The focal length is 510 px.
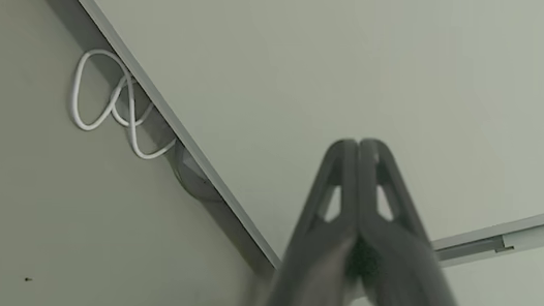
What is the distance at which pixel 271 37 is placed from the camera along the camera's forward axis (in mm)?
731

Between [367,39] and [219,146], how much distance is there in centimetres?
31.6

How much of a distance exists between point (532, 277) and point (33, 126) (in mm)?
864

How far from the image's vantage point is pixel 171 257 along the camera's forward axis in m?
0.876

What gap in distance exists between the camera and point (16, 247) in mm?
652

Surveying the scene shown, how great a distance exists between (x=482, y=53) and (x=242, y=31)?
13.58 inches

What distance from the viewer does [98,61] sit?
0.852 meters

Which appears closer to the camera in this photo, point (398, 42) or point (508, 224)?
point (398, 42)

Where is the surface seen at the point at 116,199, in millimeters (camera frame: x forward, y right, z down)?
(807, -223, 66)

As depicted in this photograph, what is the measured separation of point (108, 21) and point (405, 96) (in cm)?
44.7

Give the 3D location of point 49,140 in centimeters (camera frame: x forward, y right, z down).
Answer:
(73.4, -28.9, -1.9)

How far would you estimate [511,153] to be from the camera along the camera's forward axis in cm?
75.9

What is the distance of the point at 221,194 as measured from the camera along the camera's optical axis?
0.941m

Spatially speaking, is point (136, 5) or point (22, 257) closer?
point (22, 257)

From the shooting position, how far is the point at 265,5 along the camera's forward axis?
703mm

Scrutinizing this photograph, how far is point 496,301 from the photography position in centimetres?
96.5

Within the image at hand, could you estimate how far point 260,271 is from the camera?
1095 mm

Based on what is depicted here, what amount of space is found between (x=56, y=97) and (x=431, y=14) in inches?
21.02

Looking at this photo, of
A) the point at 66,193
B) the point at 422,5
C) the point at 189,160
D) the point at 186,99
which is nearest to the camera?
the point at 422,5

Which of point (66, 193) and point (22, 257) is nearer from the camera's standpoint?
point (22, 257)

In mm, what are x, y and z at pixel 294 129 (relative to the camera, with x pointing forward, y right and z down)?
(821, 38, -38)

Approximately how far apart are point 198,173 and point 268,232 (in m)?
0.169

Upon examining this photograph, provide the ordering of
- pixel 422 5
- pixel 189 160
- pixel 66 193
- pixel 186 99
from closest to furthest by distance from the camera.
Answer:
pixel 422 5
pixel 66 193
pixel 186 99
pixel 189 160
